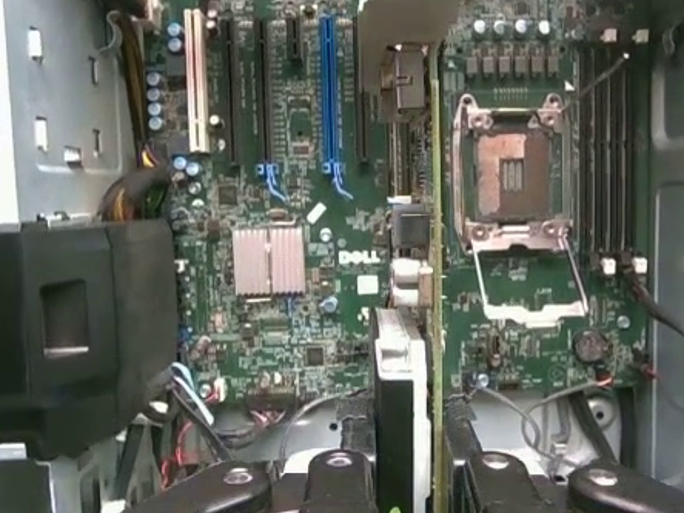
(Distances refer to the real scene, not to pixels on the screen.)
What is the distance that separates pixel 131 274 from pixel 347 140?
0.157 m

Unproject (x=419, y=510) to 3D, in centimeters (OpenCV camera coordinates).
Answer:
(1.6, 5.2, 12.4)

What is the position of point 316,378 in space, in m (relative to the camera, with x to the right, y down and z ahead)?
(-0.016, 0.079, 0.402)

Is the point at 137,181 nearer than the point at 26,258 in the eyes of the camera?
No

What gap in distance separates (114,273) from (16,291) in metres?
0.044

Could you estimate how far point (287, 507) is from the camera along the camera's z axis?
0.327ft

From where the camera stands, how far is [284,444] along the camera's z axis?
411 mm

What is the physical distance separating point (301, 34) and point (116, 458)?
26.9 cm

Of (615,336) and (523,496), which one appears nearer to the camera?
(523,496)

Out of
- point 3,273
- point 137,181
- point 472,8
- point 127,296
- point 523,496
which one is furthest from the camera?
point 472,8

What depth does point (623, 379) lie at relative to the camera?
401 mm

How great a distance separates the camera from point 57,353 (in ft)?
0.866

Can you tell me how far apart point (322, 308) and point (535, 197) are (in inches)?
6.09

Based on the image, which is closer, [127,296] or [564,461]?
[127,296]

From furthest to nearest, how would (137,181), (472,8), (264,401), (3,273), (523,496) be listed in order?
(264,401) → (472,8) → (137,181) → (3,273) → (523,496)

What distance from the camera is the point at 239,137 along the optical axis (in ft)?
1.260

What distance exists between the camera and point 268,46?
1.238ft

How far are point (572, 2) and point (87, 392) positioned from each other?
356mm

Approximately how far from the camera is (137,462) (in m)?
0.355

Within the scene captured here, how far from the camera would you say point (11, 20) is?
9.71 inches

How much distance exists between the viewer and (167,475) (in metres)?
0.384

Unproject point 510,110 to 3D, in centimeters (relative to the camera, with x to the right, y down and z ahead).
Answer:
(10.7, -9.3, 37.5)

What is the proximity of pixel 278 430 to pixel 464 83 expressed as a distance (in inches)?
10.12
